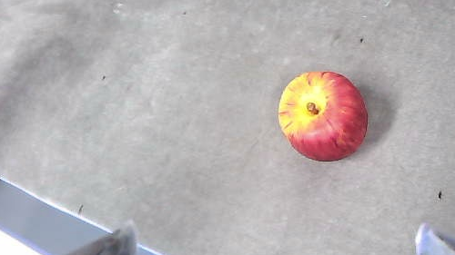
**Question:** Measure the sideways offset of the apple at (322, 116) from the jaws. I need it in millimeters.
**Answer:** Right by 32 mm.

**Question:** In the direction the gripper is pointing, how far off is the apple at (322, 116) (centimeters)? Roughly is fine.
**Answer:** 18 cm.

